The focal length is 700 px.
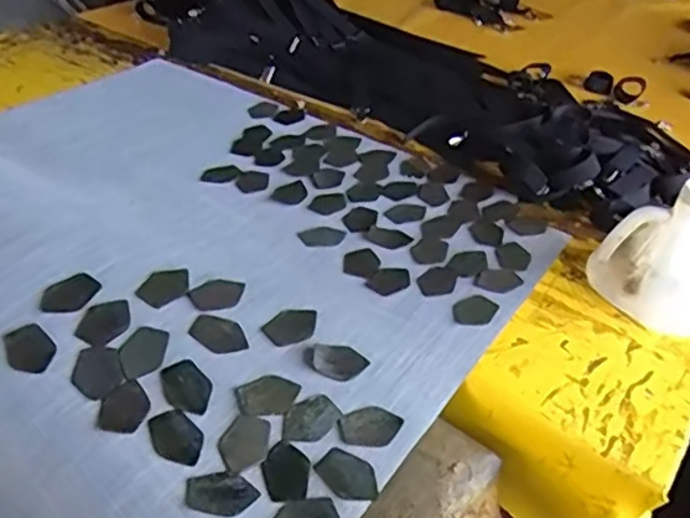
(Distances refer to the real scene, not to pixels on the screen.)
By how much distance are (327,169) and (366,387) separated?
399mm

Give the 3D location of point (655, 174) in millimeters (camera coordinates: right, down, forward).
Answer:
(424, -116, 962)

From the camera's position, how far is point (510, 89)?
4.039ft

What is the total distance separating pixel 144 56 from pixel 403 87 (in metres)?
0.477

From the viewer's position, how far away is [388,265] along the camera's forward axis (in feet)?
2.634

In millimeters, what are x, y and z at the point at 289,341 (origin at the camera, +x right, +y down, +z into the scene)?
(-53, 78, 667)

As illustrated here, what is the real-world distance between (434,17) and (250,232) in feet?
3.022

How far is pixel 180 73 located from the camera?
1.183m

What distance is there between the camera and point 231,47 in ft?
3.994

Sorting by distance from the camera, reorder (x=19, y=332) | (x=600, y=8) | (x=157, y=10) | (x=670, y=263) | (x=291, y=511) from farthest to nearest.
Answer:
(x=600, y=8)
(x=157, y=10)
(x=670, y=263)
(x=19, y=332)
(x=291, y=511)

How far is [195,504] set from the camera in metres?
0.545

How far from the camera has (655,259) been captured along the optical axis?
29.82 inches

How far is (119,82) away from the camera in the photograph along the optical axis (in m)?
1.132

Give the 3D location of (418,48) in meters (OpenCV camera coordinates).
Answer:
(0.136, -0.392, 1.314)

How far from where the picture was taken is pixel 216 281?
27.70 inches

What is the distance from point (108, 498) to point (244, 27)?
89.8 cm

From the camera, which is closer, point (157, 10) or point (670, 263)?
point (670, 263)

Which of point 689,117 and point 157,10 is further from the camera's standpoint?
point 157,10

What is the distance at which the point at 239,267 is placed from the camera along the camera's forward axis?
2.457 ft

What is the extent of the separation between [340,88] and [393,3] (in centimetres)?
52.7

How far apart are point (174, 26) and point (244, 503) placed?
92.4 cm

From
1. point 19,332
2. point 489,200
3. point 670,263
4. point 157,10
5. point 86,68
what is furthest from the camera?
point 157,10

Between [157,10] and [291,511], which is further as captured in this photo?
[157,10]
